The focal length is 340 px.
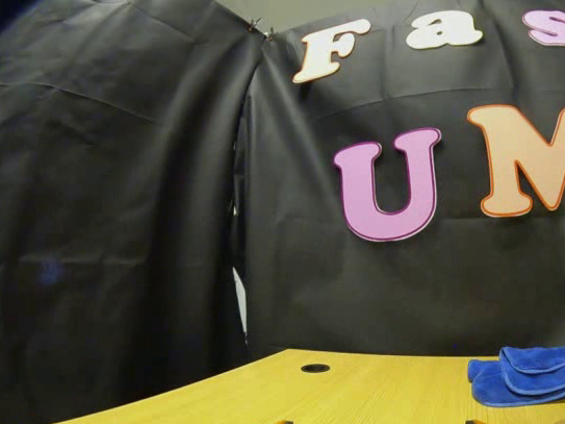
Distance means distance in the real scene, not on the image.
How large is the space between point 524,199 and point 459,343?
45.9 cm

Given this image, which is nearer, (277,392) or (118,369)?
(277,392)

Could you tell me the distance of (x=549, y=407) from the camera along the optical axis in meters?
0.255

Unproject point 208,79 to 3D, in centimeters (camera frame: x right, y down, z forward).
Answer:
(-28.1, -51.3, 104.9)

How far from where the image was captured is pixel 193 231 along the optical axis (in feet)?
2.994

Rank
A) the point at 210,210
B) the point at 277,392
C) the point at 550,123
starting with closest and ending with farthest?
the point at 277,392 < the point at 550,123 < the point at 210,210

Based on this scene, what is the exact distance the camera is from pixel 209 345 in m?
0.836

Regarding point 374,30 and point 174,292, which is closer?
point 174,292

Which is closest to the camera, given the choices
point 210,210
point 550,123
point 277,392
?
point 277,392

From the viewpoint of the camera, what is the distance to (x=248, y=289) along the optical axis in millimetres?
947

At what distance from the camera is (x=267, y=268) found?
0.953m

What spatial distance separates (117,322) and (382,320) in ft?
2.275

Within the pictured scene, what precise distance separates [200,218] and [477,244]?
748mm

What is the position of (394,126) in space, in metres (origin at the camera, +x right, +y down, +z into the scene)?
(0.310, -0.299, 0.926)

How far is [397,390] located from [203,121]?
0.979m

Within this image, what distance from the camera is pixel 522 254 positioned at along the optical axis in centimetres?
64.7

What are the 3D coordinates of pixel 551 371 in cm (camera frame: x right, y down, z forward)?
(38.1, 25.2, 30.9)

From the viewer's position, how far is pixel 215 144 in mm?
1027

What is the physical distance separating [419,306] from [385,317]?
102 millimetres

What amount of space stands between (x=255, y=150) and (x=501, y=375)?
0.964 m

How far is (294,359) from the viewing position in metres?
0.735

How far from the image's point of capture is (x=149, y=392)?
26.89 inches

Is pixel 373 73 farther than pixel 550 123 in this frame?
Yes
